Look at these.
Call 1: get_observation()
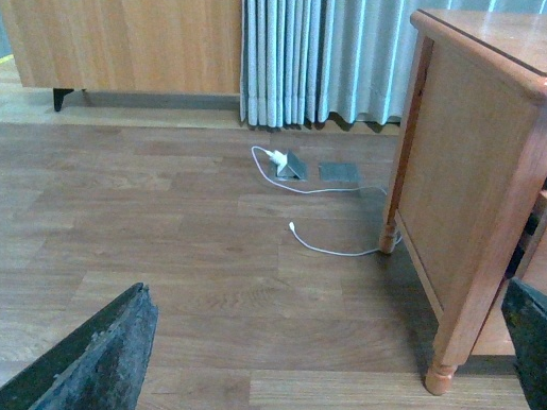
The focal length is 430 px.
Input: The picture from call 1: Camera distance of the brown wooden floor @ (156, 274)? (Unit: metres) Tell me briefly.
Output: It's roughly 0.91 m from the lens.
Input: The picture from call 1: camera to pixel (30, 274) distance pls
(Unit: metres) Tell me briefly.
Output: It's roughly 0.91 m from the lens.
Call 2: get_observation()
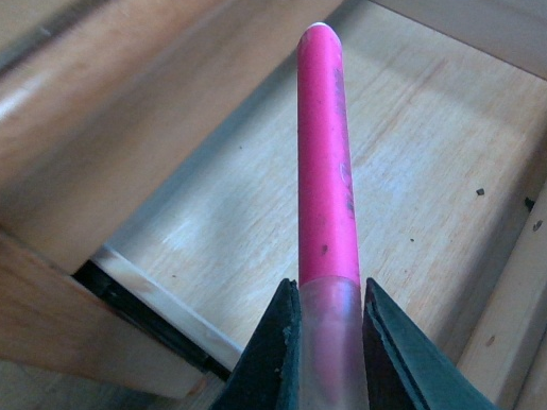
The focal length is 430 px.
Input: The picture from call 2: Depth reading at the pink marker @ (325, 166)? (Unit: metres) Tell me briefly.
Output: Approximately 0.12 m.
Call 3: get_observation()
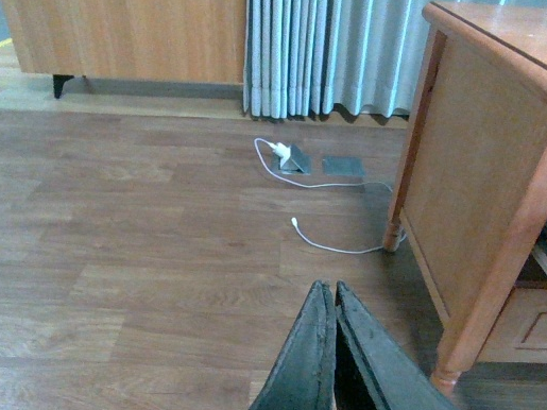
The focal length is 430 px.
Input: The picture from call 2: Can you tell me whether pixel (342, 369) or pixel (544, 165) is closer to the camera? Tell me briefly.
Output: Pixel (342, 369) is nearer the lens.
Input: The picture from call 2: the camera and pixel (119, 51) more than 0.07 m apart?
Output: Yes
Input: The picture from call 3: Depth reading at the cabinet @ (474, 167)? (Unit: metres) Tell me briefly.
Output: The cabinet @ (474, 167) sits about 0.54 m away.
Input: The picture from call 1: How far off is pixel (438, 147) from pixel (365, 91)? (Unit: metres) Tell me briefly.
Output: Straight line: 1.00 m.
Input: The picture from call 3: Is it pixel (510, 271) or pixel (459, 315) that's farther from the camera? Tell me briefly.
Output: Pixel (459, 315) is the farther one.
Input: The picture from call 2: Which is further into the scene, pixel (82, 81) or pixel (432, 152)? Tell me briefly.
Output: My answer is pixel (432, 152).
